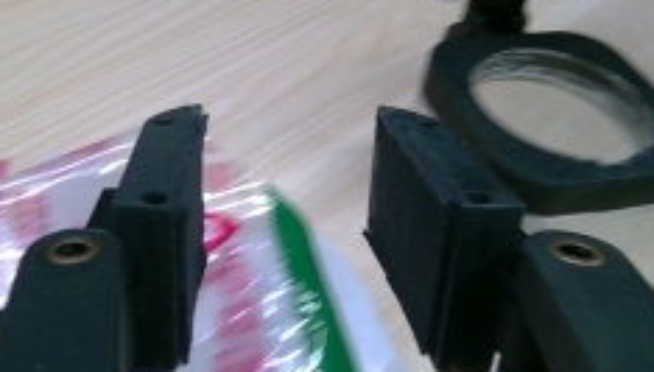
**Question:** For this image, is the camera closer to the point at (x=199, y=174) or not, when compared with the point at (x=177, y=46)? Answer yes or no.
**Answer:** Yes.

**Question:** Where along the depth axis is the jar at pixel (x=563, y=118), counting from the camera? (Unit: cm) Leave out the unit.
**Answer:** 33.9

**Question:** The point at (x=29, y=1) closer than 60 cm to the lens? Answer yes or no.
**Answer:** Yes.

